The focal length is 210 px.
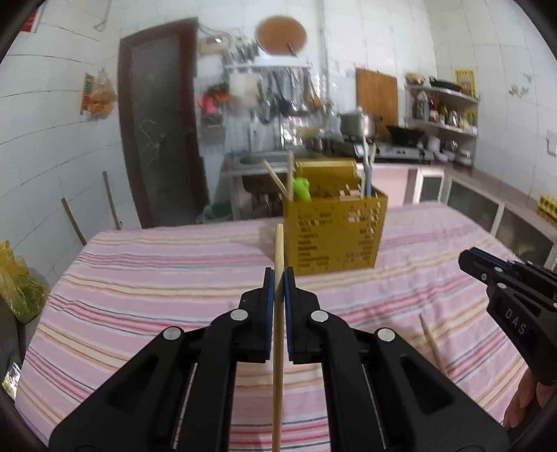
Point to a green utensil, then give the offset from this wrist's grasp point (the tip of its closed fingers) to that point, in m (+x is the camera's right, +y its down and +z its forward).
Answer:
(302, 187), offset (0.030, -0.076, 0.129)

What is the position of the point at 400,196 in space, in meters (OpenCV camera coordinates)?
(0.840, -0.174, 1.301)

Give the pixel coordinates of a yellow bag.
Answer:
(17, 281)

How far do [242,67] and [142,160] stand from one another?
3.279 feet

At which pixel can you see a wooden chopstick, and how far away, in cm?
(278, 250), 13.4 cm

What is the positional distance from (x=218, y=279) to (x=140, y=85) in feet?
5.358

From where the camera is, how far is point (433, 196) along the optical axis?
1285 mm

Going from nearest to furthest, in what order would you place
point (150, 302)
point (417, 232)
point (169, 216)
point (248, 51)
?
point (150, 302), point (417, 232), point (248, 51), point (169, 216)

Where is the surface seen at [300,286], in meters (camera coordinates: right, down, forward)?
(0.034, 0.097, 0.311)

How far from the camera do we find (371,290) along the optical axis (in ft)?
0.942

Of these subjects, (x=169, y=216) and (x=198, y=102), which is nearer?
(x=198, y=102)

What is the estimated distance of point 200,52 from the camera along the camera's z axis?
1.074m

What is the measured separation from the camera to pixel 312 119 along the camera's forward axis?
142.1cm

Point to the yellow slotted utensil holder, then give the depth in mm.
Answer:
(334, 233), 303 mm

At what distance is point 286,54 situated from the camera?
3.909ft

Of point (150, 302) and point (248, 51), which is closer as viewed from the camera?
point (150, 302)

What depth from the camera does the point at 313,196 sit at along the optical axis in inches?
13.93

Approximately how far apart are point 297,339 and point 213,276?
291 millimetres

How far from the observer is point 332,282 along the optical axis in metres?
0.315

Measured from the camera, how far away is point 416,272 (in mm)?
307

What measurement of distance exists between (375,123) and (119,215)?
207.4 centimetres
